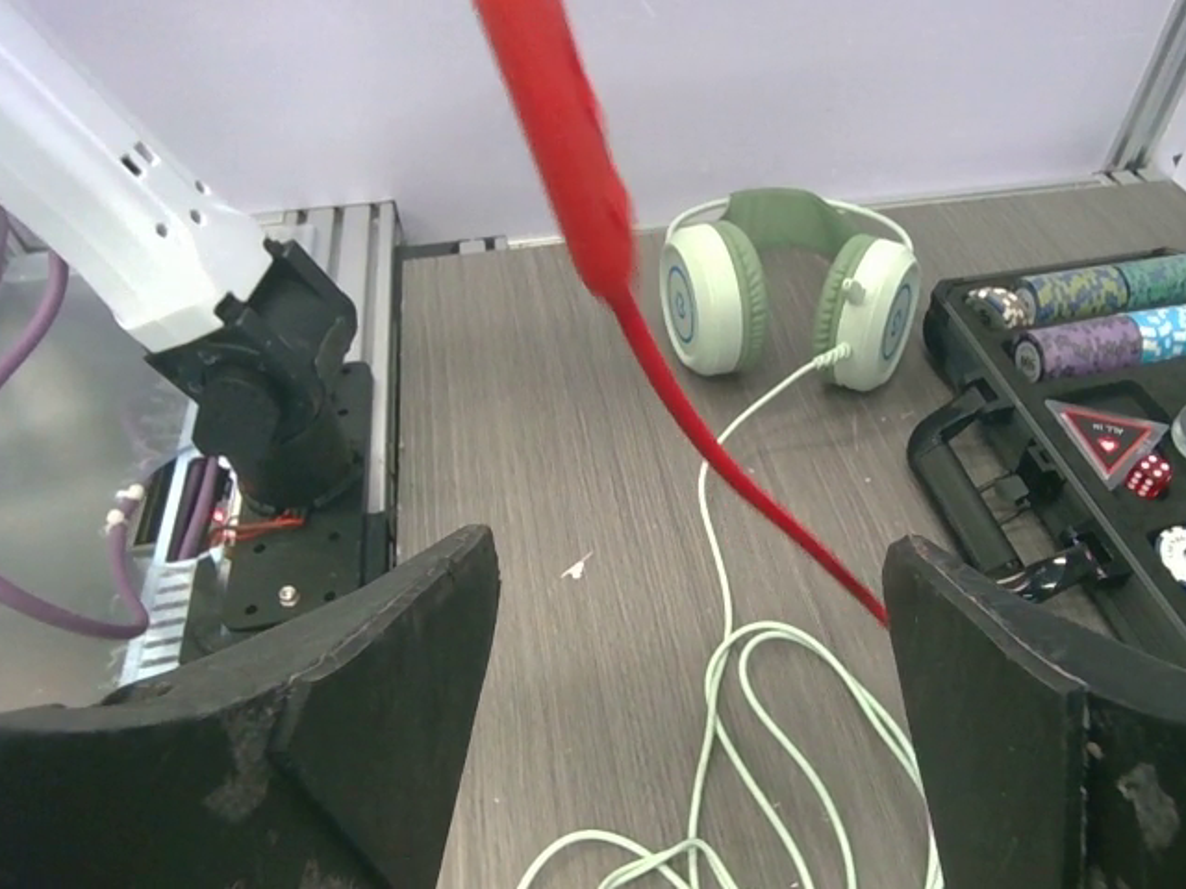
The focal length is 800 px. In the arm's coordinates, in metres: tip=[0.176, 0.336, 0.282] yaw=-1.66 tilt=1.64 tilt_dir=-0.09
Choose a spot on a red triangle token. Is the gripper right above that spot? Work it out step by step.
Red triangle token: pixel (1109, 438)
Going straight down, the gripper lands: below the image
Offset right in the image ~ 0.252 m
Offset up in the image ~ 0.239 m
Image right, in the arm's axes = (cos(yaw), sin(yaw)) = (cos(-1.66), sin(-1.66)) = (-0.089, -0.996)
Image up, in the arm's axes = (-sin(yaw), cos(yaw)) = (0.996, -0.089)
Move = offset right * image right + offset up * image up = 0.252 * (-0.089, -0.996) + 0.239 * (0.996, -0.089) = (0.216, -0.272) m
New position = tip + move = (0.176, 0.336) + (0.216, -0.272) = (0.392, 0.064) m
Length of the move = sqrt(0.216**2 + (-0.272)**2) = 0.347 m
Lined up (within 0.02 m)? 0.347 >= 0.02, so no
